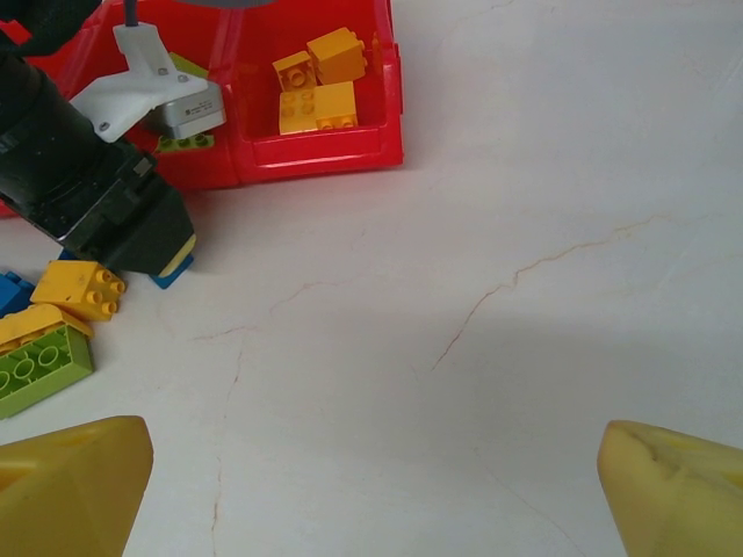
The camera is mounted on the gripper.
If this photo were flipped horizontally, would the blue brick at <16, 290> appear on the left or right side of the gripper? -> right
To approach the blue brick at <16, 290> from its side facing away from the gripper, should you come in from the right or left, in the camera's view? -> left
